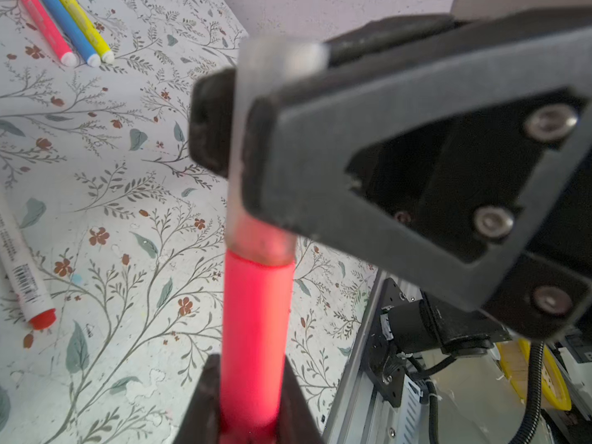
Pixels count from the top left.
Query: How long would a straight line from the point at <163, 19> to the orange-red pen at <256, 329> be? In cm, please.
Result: Roughly 53.8 cm.
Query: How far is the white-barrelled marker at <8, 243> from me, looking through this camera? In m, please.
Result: Roughly 0.159 m.
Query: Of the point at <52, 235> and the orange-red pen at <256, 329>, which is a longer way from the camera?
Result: The point at <52, 235>.
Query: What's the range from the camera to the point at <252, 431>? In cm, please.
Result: Roughly 6.9 cm.
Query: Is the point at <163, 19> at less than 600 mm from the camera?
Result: Yes.
